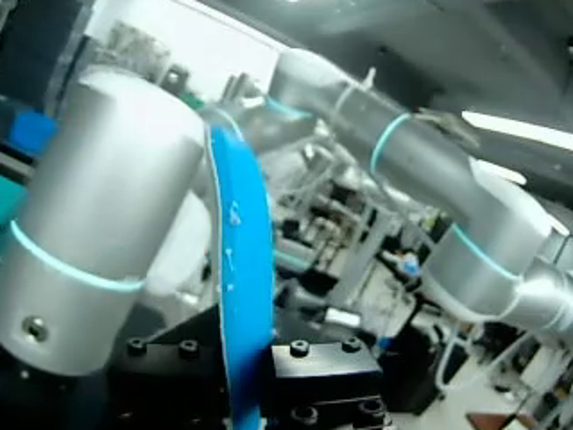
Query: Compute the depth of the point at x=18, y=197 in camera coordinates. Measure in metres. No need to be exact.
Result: 0.64m
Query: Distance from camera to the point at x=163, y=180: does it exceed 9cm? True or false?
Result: True
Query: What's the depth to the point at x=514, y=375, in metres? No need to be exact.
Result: 3.49m
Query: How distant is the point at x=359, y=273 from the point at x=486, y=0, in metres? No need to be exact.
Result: 2.26m
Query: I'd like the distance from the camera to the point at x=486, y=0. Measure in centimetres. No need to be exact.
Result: 230cm
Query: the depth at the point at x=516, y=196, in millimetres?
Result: 416mm
